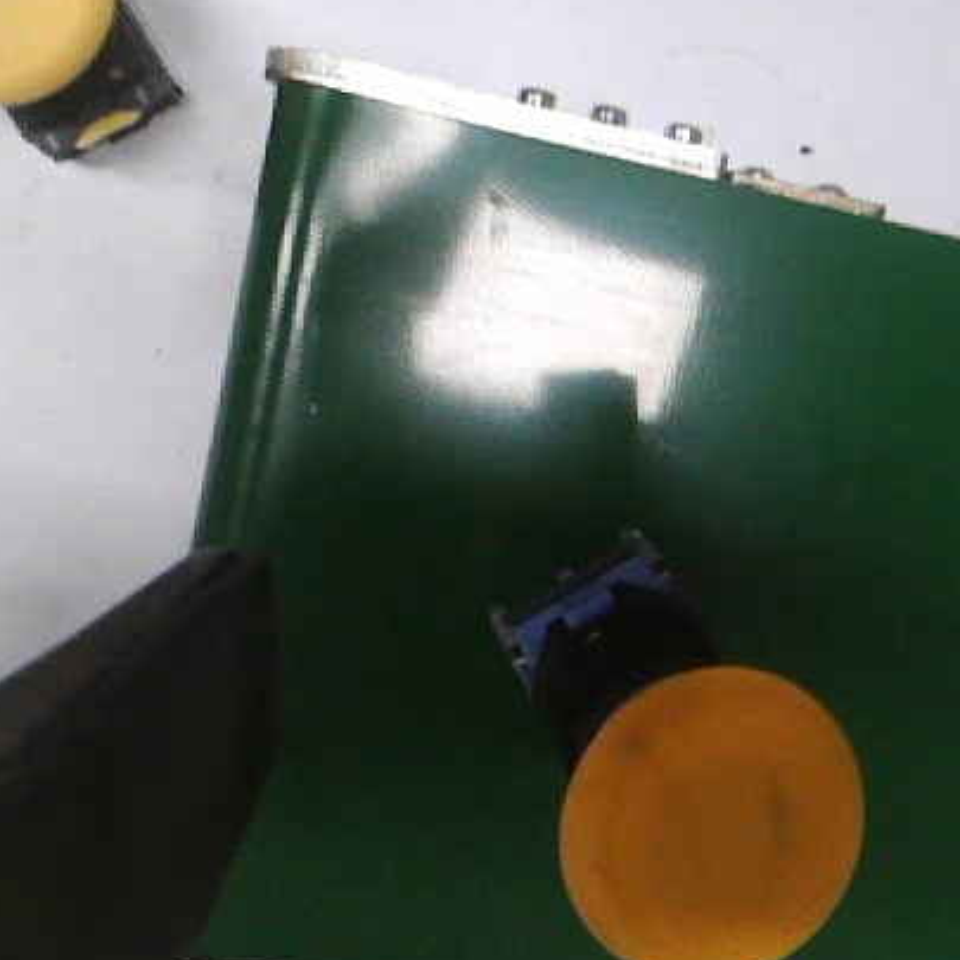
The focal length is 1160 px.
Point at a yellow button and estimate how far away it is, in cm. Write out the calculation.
Location: (712, 809)
Edge pixels: (562, 820), (861, 820)
Apparent span = 861 - 562 = 299 px
True span: about 3.6 cm
Distance = focal length * true span / apparent span = 1160 * 3.6 / 299 = 14.0 cm
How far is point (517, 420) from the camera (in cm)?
20.7
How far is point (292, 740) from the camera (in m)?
0.202
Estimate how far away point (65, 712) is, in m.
0.077
